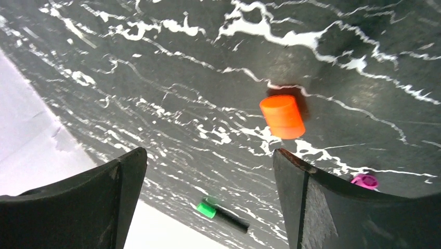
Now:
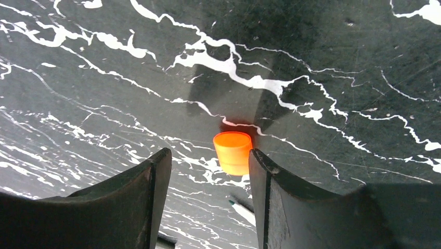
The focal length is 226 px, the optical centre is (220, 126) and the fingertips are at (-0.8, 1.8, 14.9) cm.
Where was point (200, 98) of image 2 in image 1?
[245, 64]
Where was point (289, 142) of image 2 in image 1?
[336, 101]
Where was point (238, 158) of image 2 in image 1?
[284, 120]
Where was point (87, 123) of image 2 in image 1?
[165, 102]
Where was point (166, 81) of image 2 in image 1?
[216, 53]
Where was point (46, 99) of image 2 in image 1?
[137, 85]
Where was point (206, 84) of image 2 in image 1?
[248, 50]
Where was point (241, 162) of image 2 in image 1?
[288, 124]
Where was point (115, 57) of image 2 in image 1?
[177, 39]
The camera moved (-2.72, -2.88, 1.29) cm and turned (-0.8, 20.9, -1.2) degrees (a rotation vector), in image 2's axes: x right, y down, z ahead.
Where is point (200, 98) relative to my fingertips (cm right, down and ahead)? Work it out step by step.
Same point in image 1: (245, 64)
Lens distortion: small
Without the rotation = (245, 64) rotated by (0.8, -20.9, 1.2) degrees = (163, 59)
Parallax in y = 59 − 98 = -39 px
Pixels from centre = 59 − 126 = -67 px
Depth = (focal length × move down − pixels from centre × move ahead) ÷ parallax = (226 × (-2.88) − (-67) × 1.29) ÷ (-39) = (-650.88 − (-86.43)) ÷ (-39) = -564.45 ÷ (-39) = 14.5 cm
Right of the camera = (x − centre x) × depth ÷ focal length = (200 − 220) × 14.5 ÷ 226 = -1.3 cm
Down from the camera = (y − centre y) × depth ÷ focal length = (98 − 126) × 14.5 ÷ 226 = -1.8 cm
Offset = (right, down, depth) − fingertips = (-1.3, -1.8, 14.5) − (-0.8, 1.8, 14.9) = (-0.5, -3.6, -0.4) cm
If I closed now, would that point be between the fingertips? no
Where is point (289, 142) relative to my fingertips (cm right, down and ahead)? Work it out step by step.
Same point in image 1: (336, 101)
Lens distortion: small
Without the rotation = (336, 101) rotated by (0.8, -20.9, 1.2) degrees = (245, 102)
Parallax in x = 245 − 289 = -44 px
Pixels from centre = 245 − 220 = 25 px
Depth = (focal length × move right − pixels from centre × move ahead) ÷ parallax = (226 × (-2.72) − 25 × 1.29) ÷ (-44) = (-614.72 − 32.25) ÷ (-44) = -646.97 ÷ (-44) = 14.7 cm
Right of the camera = (x − centre x) × depth ÷ focal length = (289 − 220) × 14.7 ÷ 226 = 4.5 cm
Down from the camera = (y − centre y) × depth ÷ focal length = (142 − 126) × 14.7 ÷ 226 = 1.0 cm
Offset = (right, down, depth) − fingertips = (4.5, 1.0, 14.7) − (-0.8, 1.8, 14.9) = (5.3, -0.8, -0.2) cm
If I closed now, would that point be between the fingertips? no
